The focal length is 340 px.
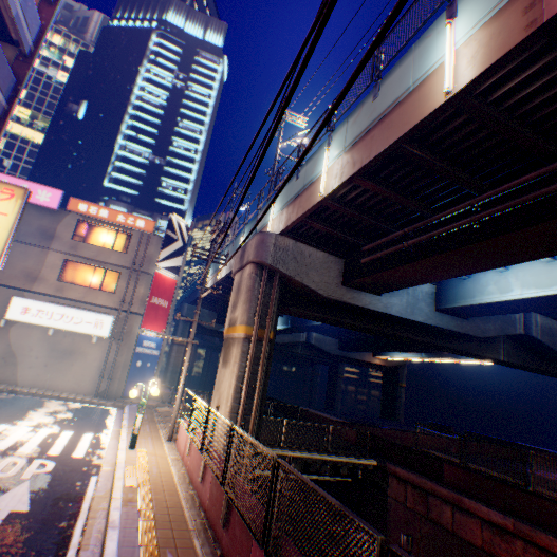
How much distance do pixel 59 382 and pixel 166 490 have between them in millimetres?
16150

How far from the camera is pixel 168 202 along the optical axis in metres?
53.8

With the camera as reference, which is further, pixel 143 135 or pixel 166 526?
pixel 143 135

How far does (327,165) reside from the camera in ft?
38.6

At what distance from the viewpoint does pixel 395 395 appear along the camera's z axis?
48048 millimetres

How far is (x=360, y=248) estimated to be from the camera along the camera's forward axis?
15.1 meters

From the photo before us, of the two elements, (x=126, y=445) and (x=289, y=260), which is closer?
(x=126, y=445)

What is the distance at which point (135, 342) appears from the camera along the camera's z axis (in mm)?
23146

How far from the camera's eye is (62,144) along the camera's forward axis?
48.9 metres

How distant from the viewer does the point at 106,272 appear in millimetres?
22918

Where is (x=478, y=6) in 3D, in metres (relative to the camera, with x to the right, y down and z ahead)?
(3.92, -5.38, 6.92)

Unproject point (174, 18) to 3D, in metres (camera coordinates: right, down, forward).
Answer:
(-19.31, -48.23, 60.67)

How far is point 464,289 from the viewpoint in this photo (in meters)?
16.4

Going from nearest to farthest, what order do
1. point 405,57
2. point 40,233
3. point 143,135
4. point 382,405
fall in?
point 405,57
point 40,233
point 382,405
point 143,135

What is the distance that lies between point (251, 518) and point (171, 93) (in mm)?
66244

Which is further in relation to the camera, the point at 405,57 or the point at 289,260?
the point at 289,260

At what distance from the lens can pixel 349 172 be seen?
10.3 meters

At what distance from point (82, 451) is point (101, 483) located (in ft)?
9.46

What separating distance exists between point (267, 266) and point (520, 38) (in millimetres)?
10554

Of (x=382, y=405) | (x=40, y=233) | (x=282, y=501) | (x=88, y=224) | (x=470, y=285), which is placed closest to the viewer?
(x=282, y=501)

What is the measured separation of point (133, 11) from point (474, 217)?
2888 inches

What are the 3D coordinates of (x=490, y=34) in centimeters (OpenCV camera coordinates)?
(390, -452, 648)

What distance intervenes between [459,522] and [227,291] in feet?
66.0
